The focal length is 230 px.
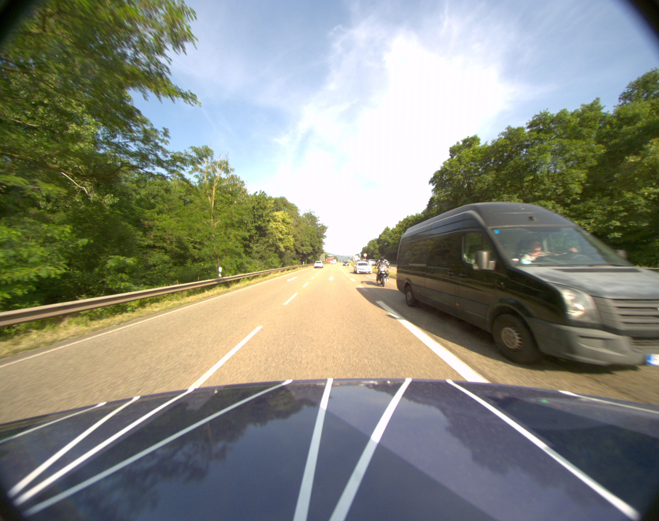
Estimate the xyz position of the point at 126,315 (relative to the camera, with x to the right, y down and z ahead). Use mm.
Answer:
(-6640, 1692, 7508)

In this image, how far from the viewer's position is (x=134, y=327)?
654 centimetres

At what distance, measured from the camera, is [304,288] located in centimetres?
1453

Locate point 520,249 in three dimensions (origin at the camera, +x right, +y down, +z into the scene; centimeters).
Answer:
(394, -28, 480)

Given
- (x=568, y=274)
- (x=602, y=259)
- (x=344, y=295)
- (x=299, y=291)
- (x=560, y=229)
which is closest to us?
(x=568, y=274)

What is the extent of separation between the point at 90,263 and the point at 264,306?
11553mm

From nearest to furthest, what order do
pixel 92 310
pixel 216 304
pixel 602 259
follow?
pixel 602 259 < pixel 92 310 < pixel 216 304

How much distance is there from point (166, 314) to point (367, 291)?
8818 mm

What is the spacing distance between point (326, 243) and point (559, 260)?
74.4 m

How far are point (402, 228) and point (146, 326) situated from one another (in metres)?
75.2

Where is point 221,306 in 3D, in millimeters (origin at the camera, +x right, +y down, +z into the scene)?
(-4453, 1753, 9402)

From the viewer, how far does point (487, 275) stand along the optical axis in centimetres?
367

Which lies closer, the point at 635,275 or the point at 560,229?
the point at 635,275

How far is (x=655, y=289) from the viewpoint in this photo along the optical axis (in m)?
2.81

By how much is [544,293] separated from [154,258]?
85.2 ft

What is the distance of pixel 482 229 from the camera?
419cm

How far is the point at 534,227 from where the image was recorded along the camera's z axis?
397 centimetres

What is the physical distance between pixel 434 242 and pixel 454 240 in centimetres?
82

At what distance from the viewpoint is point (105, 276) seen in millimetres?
10511

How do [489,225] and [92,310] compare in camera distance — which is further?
[92,310]

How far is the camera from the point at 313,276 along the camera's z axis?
2583 centimetres

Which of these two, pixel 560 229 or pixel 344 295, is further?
pixel 344 295

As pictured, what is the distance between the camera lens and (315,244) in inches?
2597
